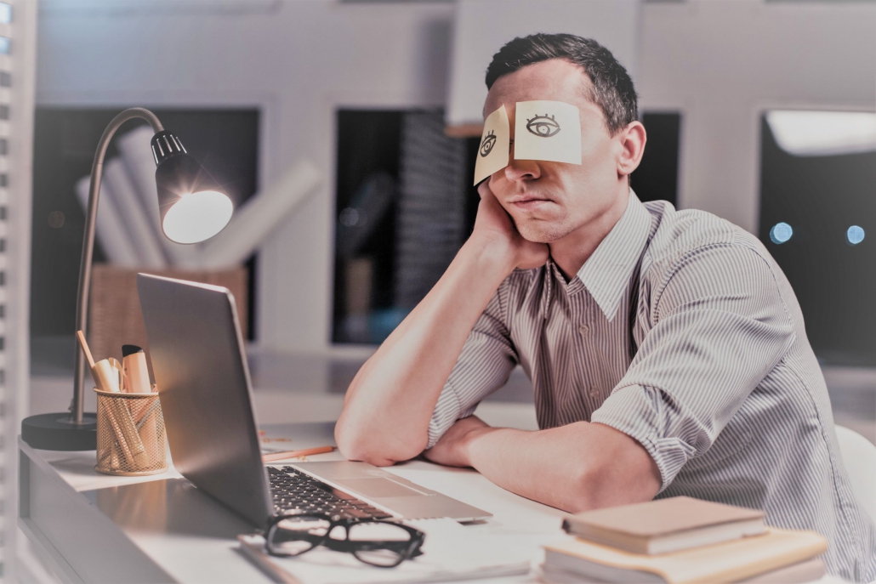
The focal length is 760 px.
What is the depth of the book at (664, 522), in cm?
62.5
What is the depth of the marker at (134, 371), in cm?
101.4
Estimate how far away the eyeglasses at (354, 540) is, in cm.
69.5
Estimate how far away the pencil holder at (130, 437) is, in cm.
97.7
